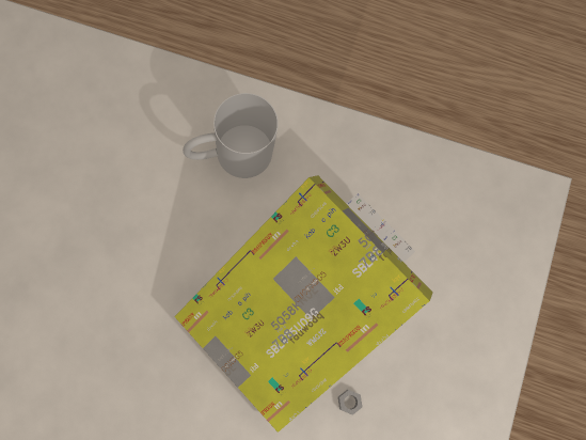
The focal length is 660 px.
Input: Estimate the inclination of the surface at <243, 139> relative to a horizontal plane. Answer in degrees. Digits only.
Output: 0
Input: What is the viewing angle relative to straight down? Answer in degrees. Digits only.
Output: 14
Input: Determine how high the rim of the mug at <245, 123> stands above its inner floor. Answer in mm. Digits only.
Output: 97
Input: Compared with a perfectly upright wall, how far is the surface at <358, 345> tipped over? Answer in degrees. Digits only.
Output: 61
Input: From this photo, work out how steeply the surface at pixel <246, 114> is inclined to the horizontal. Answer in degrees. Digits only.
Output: 89
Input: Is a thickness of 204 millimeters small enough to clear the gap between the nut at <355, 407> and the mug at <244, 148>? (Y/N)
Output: Y
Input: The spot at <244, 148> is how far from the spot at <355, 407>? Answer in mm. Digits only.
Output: 354
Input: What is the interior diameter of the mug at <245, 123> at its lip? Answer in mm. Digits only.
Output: 73
